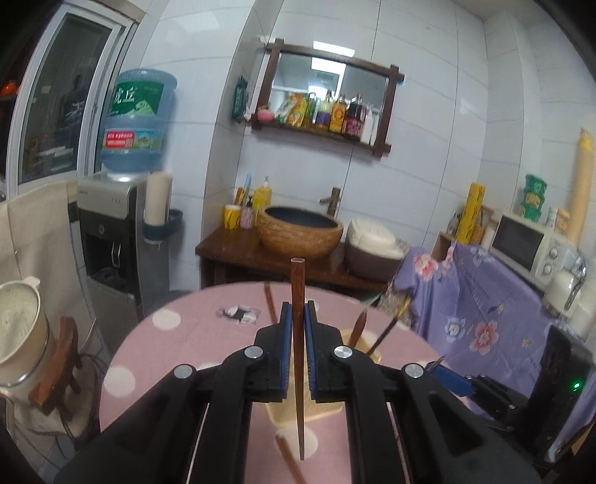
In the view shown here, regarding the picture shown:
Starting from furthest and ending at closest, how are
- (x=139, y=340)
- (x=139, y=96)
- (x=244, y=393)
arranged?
(x=139, y=96) → (x=139, y=340) → (x=244, y=393)

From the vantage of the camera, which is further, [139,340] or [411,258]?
[411,258]

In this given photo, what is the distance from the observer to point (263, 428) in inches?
10.93

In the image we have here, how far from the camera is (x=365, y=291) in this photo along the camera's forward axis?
0.917 m

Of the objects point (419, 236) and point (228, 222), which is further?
point (419, 236)

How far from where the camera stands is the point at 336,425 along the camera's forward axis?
0.302 meters

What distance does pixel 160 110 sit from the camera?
0.579 meters

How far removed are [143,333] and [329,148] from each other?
1138mm

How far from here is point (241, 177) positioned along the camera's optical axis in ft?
3.868

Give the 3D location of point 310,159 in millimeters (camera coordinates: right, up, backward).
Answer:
(62, 479, -1143)

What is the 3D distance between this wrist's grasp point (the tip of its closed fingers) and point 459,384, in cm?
17.5

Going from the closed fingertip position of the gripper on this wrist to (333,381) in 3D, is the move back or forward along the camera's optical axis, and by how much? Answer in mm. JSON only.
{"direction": "back", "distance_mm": 67}

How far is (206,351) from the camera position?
0.403m

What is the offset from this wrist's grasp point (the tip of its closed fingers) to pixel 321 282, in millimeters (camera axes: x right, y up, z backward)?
(90, -91, -750)

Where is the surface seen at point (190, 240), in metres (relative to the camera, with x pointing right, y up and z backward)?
(-0.457, 0.042, -0.897)

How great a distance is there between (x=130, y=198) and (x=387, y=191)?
1.219m

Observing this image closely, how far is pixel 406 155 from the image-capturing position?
3.635 feet

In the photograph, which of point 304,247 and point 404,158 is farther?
point 404,158

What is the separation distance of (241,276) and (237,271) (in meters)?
0.029

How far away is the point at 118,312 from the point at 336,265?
3.112 ft

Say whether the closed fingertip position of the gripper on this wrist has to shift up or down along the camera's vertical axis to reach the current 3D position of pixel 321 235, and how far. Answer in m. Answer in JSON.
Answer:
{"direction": "up", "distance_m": 0.090}

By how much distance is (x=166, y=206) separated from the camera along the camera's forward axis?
65.8 cm

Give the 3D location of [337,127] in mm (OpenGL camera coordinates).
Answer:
(191, 604, -1001)

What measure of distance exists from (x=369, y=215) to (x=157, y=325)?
1155 mm

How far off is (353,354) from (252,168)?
1.220m

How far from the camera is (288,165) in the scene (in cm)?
115.8

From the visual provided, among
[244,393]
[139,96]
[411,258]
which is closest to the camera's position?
[244,393]
